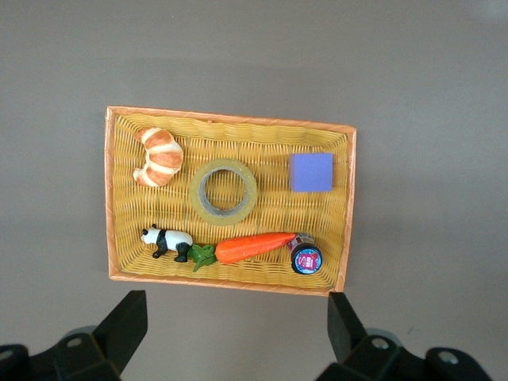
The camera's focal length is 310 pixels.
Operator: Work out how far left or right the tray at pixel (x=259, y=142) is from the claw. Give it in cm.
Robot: right: 1.6cm
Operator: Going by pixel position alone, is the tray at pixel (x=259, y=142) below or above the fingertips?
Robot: above
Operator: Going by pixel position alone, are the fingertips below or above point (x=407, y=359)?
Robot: above
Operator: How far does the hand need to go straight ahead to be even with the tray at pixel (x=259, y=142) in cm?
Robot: 38.6cm
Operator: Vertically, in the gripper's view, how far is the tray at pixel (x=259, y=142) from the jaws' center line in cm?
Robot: up: 11.9cm
